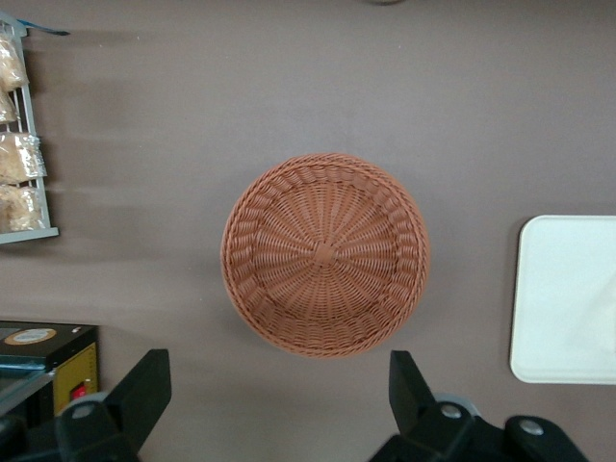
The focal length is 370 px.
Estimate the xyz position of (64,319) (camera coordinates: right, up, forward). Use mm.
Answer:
(-402, -135, 604)

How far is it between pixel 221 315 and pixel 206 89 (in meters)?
0.349

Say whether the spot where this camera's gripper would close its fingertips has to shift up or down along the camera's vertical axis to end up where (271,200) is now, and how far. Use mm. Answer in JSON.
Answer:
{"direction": "up", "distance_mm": 105}

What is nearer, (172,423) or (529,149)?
(529,149)

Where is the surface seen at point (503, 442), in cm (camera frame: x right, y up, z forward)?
(5.0, -5.4, 9.7)

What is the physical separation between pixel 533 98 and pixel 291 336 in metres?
0.499

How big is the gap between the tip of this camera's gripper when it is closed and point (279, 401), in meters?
0.501

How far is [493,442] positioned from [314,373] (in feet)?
1.756

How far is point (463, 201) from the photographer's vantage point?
1.851ft

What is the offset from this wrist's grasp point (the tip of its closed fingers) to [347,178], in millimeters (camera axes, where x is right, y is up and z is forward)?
(66, 135, 373)

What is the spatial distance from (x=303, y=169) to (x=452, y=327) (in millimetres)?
340

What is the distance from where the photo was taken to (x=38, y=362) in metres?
0.488

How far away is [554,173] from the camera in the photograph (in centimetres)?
55.5

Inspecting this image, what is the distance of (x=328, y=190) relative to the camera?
0.553 meters

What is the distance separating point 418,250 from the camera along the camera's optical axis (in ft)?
1.712

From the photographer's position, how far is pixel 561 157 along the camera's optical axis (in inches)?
21.73

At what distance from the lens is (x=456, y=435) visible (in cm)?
9.4

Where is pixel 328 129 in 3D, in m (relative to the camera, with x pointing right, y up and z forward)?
(0.027, 0.159, 0.556)

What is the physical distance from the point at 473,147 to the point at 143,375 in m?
0.552

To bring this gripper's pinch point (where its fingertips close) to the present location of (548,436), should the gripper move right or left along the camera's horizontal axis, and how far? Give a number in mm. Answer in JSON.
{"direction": "right", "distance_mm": 71}

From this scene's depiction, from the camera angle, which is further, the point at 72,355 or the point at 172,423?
the point at 172,423

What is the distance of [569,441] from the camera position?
0.092m

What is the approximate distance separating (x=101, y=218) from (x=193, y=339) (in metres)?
0.240

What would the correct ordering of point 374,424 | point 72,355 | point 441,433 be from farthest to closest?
point 374,424, point 72,355, point 441,433

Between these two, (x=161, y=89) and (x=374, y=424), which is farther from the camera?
(x=374, y=424)

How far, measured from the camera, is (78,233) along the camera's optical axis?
23.09 inches

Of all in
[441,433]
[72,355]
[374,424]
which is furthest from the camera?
[374,424]
